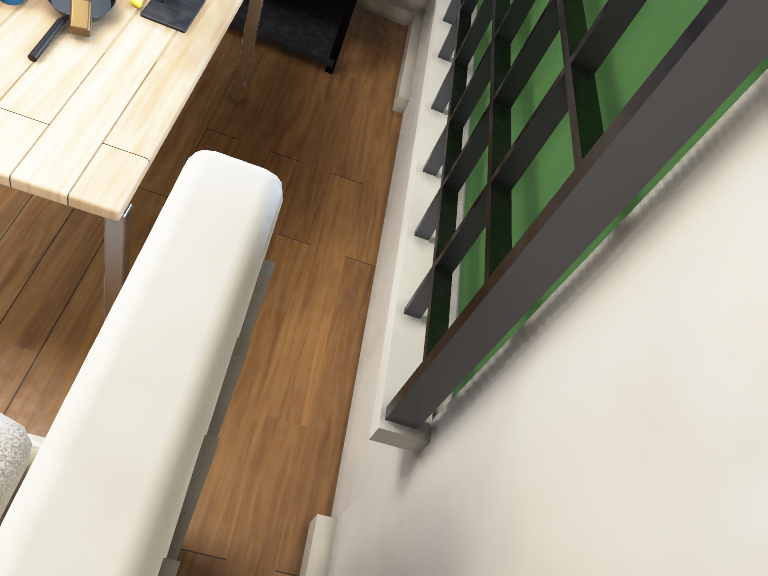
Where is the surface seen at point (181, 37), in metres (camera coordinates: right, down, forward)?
(-0.576, -0.712, 1.788)

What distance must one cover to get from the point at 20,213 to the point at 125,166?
3.057ft

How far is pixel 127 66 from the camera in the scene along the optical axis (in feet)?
5.394

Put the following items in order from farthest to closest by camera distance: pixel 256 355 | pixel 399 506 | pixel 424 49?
pixel 424 49
pixel 256 355
pixel 399 506

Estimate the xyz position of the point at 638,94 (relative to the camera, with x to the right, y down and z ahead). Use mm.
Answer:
(271, -206, 670)

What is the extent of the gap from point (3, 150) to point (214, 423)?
0.932m

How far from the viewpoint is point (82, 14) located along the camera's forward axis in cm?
161.1

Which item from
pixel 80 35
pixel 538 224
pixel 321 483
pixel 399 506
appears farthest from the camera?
pixel 321 483

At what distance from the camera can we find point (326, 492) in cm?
193.4

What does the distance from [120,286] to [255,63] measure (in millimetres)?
1778

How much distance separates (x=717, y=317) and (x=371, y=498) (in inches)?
43.85

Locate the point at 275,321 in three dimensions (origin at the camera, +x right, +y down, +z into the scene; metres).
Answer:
(-0.385, 0.119, 2.229)

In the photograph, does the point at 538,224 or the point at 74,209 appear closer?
the point at 538,224

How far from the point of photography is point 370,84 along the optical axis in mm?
3262

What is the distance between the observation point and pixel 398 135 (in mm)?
3093

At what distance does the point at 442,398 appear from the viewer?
3.809 ft

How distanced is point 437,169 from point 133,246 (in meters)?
1.146

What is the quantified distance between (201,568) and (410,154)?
169.7 centimetres

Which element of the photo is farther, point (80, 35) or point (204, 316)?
point (80, 35)

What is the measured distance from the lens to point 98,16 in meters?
1.670

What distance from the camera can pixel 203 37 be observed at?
1.822 m

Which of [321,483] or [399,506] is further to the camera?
[321,483]

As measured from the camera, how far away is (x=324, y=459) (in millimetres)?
1994
